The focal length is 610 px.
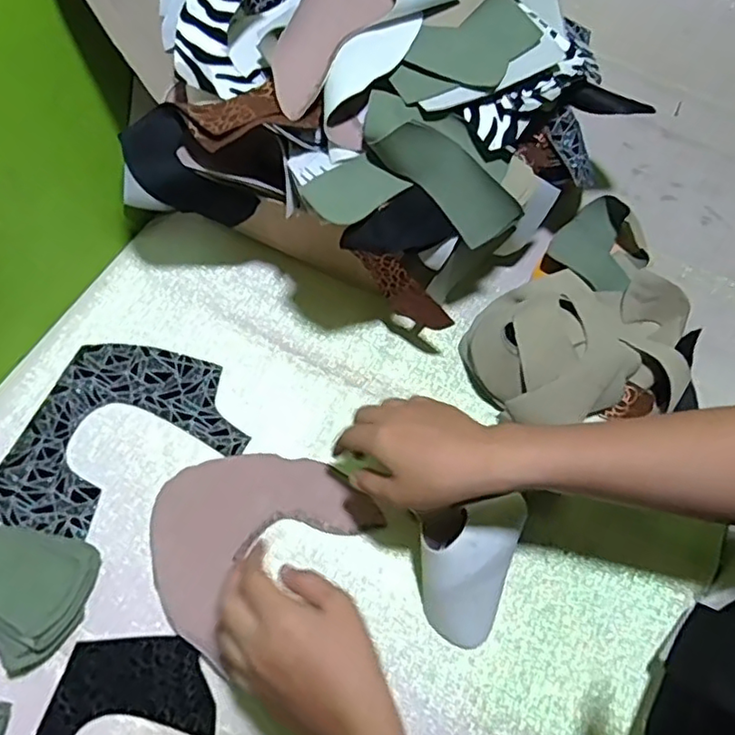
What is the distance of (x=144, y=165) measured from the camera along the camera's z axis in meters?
0.461

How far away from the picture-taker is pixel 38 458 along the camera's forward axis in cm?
53.8

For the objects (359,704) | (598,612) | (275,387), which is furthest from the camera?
(275,387)

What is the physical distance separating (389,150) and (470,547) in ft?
0.974

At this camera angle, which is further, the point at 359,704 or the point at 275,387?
the point at 275,387

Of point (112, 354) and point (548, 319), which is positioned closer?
point (548, 319)

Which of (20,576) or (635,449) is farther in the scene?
(20,576)

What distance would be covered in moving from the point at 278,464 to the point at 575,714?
28.5 cm

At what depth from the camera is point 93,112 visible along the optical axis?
1.609 feet

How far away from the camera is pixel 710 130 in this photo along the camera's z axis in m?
0.658

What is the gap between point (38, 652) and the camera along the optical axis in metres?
0.476

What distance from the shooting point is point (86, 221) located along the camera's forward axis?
54.8 centimetres

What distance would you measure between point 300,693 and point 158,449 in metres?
0.239

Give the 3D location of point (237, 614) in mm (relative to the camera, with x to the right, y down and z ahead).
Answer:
(-80, 151, 420)

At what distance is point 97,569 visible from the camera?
49.8cm

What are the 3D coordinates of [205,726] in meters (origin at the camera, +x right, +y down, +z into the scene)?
(-0.111, 0.243, 0.478)

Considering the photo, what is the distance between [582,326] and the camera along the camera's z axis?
50.8 centimetres

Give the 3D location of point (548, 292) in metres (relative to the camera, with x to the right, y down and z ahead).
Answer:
(0.163, -0.069, 0.533)

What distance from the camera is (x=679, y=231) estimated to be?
2.005ft

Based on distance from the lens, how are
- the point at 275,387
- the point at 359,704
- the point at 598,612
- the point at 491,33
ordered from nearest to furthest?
the point at 359,704 < the point at 491,33 < the point at 598,612 < the point at 275,387

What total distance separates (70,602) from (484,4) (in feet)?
1.796

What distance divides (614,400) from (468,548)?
190 millimetres

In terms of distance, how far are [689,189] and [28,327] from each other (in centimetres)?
67.7
